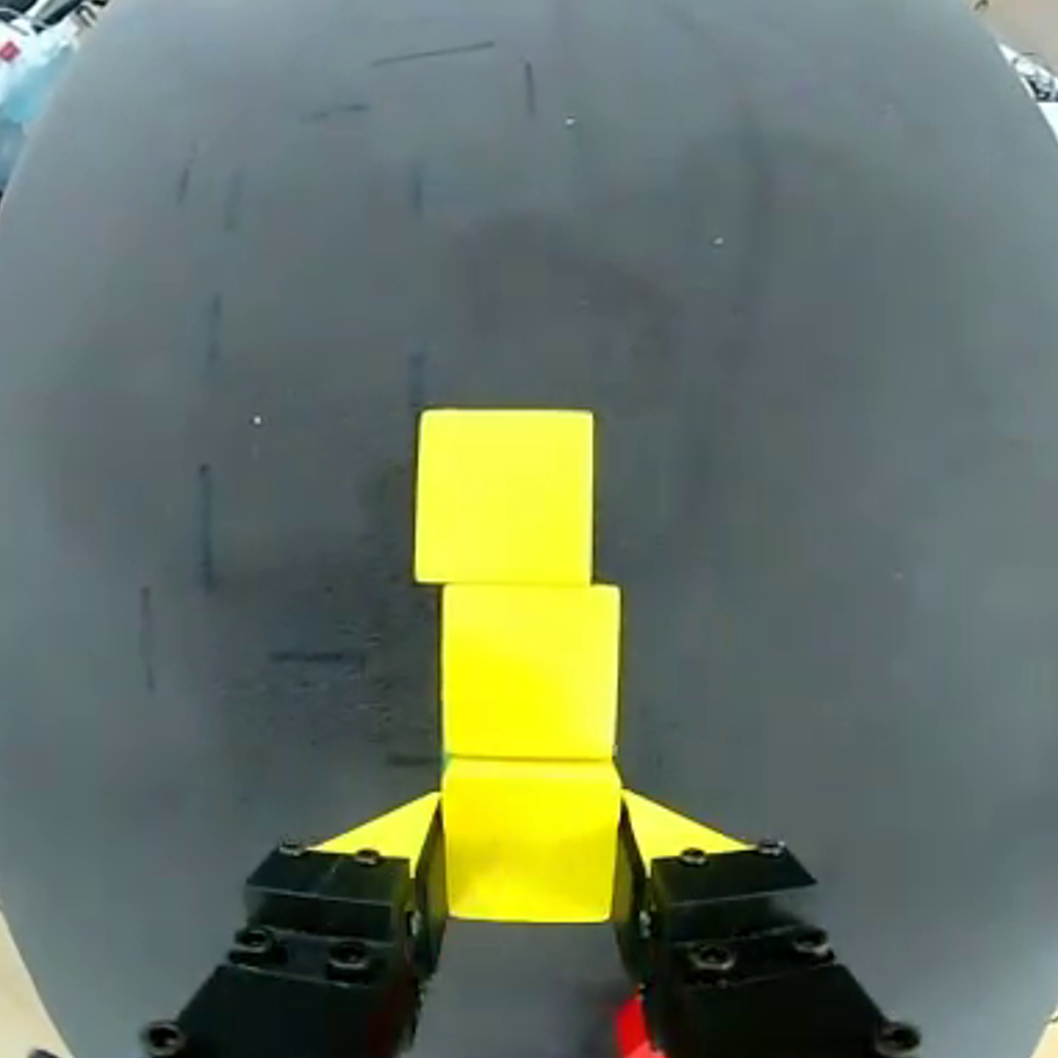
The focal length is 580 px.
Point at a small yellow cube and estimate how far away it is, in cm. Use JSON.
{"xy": [530, 652], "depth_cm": 9.4}
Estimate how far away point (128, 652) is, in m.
0.195
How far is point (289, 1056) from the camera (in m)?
0.045
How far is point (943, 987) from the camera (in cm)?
18.4
